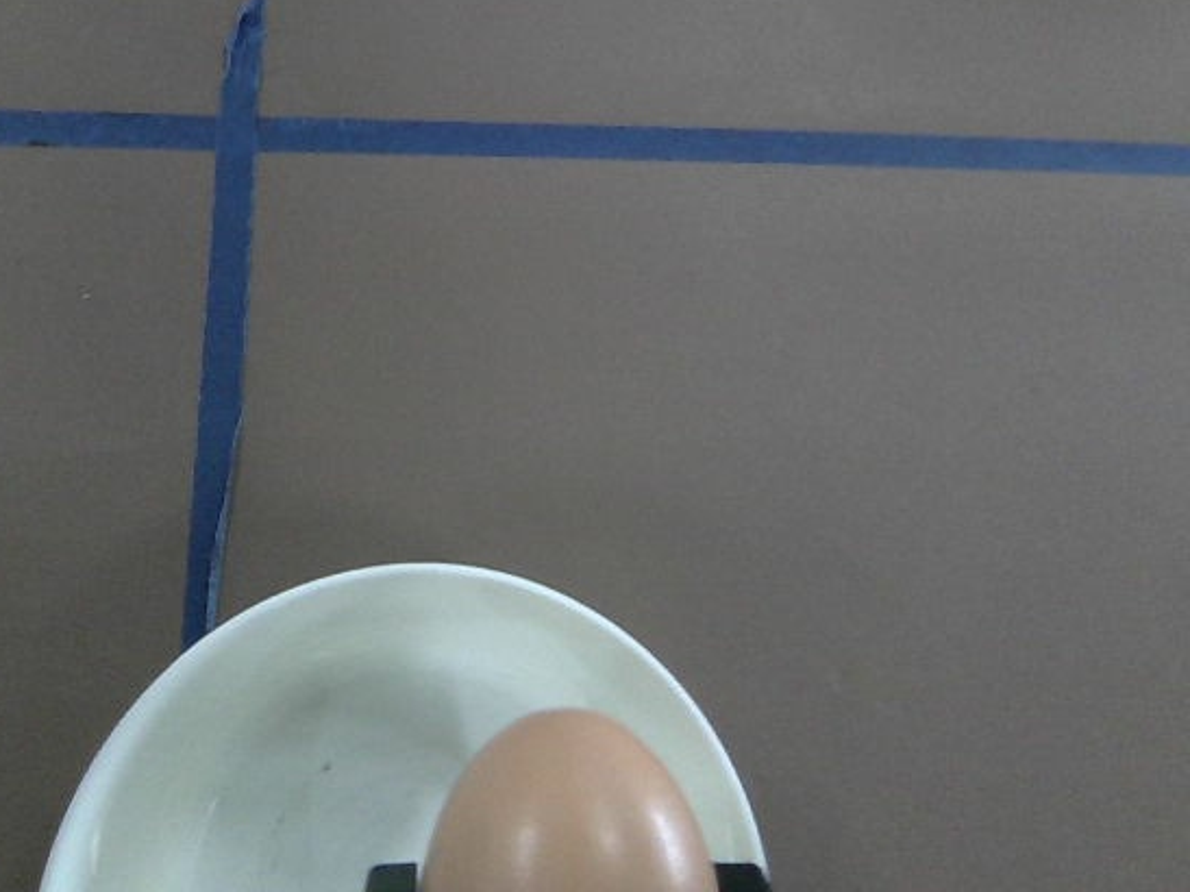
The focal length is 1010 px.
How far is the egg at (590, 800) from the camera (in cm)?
16.1
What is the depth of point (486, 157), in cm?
25.7
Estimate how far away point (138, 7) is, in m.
0.26
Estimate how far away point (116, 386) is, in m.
0.23
